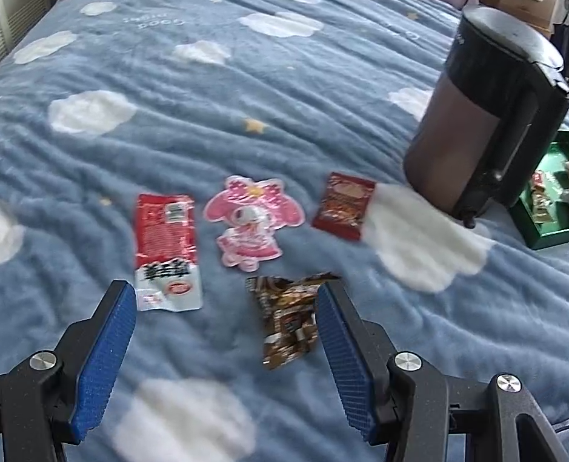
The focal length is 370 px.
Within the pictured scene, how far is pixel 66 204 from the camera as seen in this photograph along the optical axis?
0.386 metres

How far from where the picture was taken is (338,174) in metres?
0.449

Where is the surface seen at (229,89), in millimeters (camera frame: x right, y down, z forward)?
(-81, -217, 542)

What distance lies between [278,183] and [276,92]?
19.1cm

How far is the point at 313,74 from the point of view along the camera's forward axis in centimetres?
60.0

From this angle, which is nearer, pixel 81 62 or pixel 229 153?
pixel 229 153

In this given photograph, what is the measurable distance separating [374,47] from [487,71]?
1.457 feet

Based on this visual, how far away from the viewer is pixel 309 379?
31.2 centimetres

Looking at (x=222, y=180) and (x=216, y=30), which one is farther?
(x=216, y=30)

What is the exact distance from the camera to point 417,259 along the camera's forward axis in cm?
39.4

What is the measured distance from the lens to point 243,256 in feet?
1.220

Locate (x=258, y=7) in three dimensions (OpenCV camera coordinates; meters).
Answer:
(-0.047, -0.544, 0.795)

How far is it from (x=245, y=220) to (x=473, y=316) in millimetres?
272

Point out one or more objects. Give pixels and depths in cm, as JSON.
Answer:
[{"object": "dark red packet", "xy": [343, 204], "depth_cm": 42.1}, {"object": "red-and-white packet", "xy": [166, 252], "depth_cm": 36.5}, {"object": "brown wrapped snack", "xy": [285, 316], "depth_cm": 32.2}, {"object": "pink character packet", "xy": [249, 220], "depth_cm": 39.2}]

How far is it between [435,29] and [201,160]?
0.804 m

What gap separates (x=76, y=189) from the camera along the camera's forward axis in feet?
1.315

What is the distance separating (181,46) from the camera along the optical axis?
626mm
